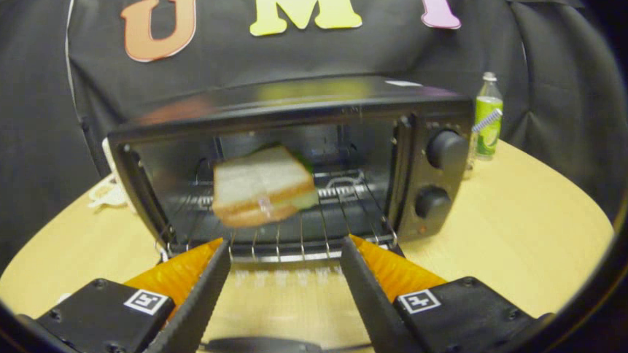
pixel of the green bottle: <487, 118>
the spot at <467, 198> / the spot at <133, 261> distance: 48.1 cm
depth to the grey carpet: Not in the image
black toaster oven in frame: Yes
